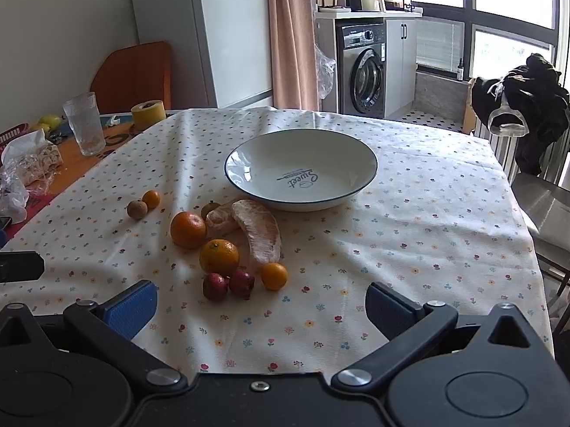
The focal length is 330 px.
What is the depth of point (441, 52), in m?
2.333
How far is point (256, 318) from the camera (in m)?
0.281
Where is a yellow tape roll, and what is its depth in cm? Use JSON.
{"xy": [149, 113], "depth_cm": 70.6}
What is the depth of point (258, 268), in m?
0.312
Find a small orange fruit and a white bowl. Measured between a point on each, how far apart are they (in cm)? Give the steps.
Small orange fruit: at (219, 256), depth: about 31.1 cm
White bowl: at (307, 170), depth: about 47.3 cm
Difference in the image plane: about 14.8 cm
Depth difference = 47.3 - 31.1 = 16.2 cm
Straight-line distance = sqrt(difference in the image plane^2 + depth difference^2) = sqrt(14.8^2 + 16.2^2) = 21.9 cm
